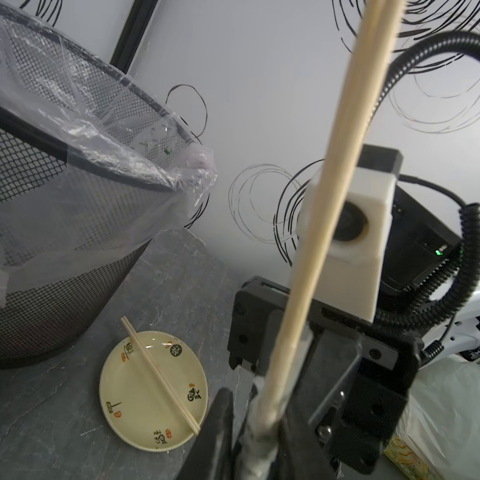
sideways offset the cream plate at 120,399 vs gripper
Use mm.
left: 165 mm
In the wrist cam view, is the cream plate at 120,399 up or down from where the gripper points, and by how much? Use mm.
down: 226 mm
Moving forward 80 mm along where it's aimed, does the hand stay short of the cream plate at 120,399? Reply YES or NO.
YES
